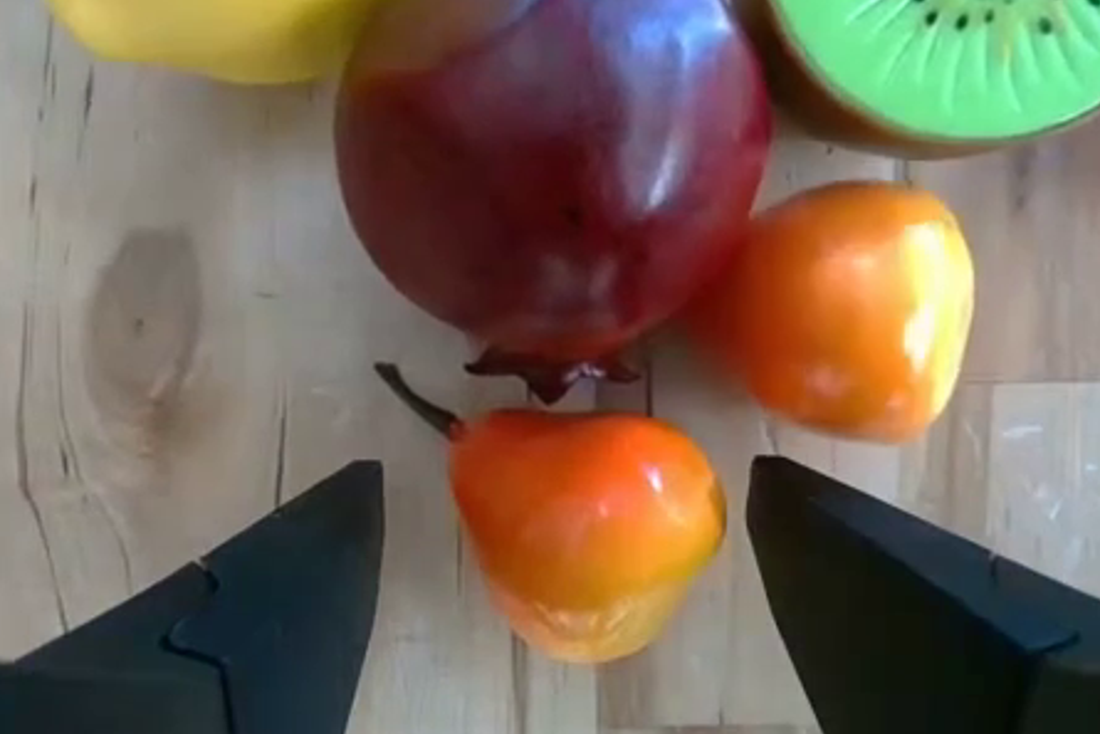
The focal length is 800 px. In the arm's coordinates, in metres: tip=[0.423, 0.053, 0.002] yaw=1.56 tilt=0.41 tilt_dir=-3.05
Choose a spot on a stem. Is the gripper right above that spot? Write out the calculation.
Stem: pixel (418, 401)
Going straight down, the gripper lands at: (583, 485)
Error right in the image ≈ -0.024 m
Error up in the image ≈ 0.011 m
Image right, in the arm's axes = (cos(yaw), sin(yaw)) = (cos(1.56), sin(1.56)) = (0.011, 1.000)
Image up, in the arm's axes = (-sin(yaw), cos(yaw)) = (-1.000, 0.011)
Move = error right × image right + error up × image up = -0.024 × (0.011, 1.000) + 0.011 × (-1.000, 0.011) = (-0.011, -0.024) m
Goal = tip + move = (0.423, 0.053) + (-0.011, -0.024) = (0.412, 0.029) m
Distance to move = √((-0.011)² + (-0.024)²) = 0.026 m
Lined up (within 0.02 m)? 0.026 ≥ 0.02, so no
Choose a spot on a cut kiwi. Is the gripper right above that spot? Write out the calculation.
Cut kiwi: pixel (985, 16)
Going straight down, the gripper lands at: (583, 485)
Error right in the image ≈ 0.040 m
Error up in the image ≈ 0.052 m
Image right, in the arm's axes = (cos(yaw), sin(yaw)) = (cos(1.56), sin(1.56)) = (0.011, 1.000)
Image up, in the arm's axes = (-sin(yaw), cos(yaw)) = (-1.000, 0.011)
Move = error right × image right + error up × image up = 0.040 × (0.011, 1.000) + 0.052 × (-1.000, 0.011) = (-0.052, 0.041) m
Goal = tip + move = (0.423, 0.053) + (-0.052, 0.041) = (0.371, 0.094) m
Distance to move = √((-0.052)² + 0.041²) = 0.066 m
Lined up (within 0.02 m)? 0.066 ≥ 0.02, so no
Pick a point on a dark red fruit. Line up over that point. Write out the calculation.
Dark red fruit: pixel (552, 139)
Going straight down, the gripper lands at: (583, 485)
Error right in the image ≈ -0.005 m
Error up in the image ≈ 0.036 m
Image right, in the arm's axes = (cos(yaw), sin(yaw)) = (cos(1.56), sin(1.56)) = (0.011, 1.000)
Image up, in the arm's axes = (-sin(yaw), cos(yaw)) = (-1.000, 0.011)
Move = error right × image right + error up × image up = -0.005 × (0.011, 1.000) + 0.036 × (-1.000, 0.011) = (-0.036, -0.005) m
Goal = tip + move = (0.423, 0.053) + (-0.036, -0.005) = (0.387, 0.048) m
Distance to move = √((-0.036)² + (-0.005)²) = 0.036 m
Lined up to begin with (within 0.02 m)? 0.036 ≥ 0.02, so no
